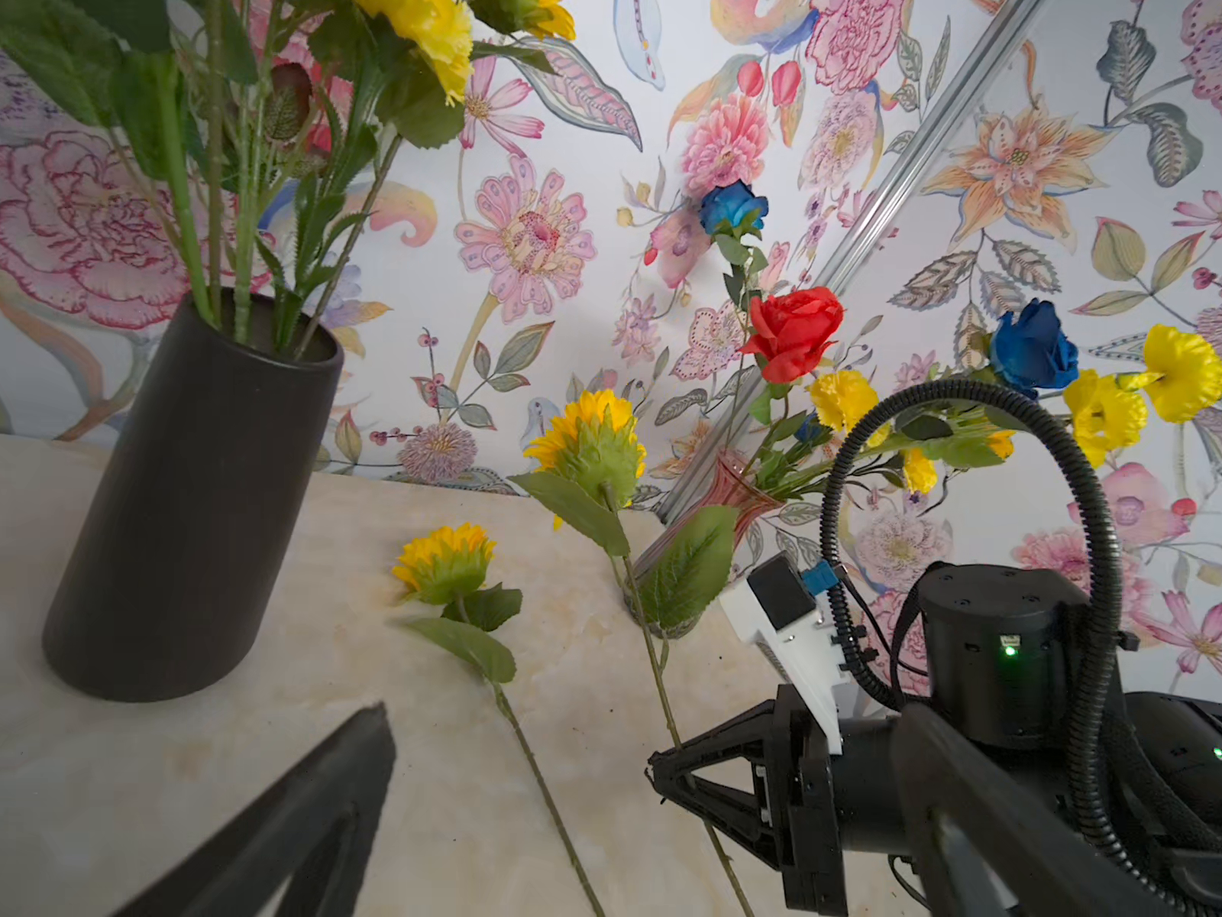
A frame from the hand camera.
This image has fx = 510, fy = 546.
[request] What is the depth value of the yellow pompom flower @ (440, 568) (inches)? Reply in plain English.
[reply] From the viewpoint of this photo, the yellow pompom flower @ (440, 568) is 17.3 inches away.
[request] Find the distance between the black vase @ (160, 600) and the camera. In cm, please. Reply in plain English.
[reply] The distance between the lens and the black vase @ (160, 600) is 26.0 centimeters.
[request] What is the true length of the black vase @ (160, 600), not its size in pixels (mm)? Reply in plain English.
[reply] Tip to tip, the black vase @ (160, 600) measures about 208 millimeters.
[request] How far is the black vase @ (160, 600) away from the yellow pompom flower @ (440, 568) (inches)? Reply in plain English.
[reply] Going straight from the black vase @ (160, 600) to the yellow pompom flower @ (440, 568) covers 7.7 inches.
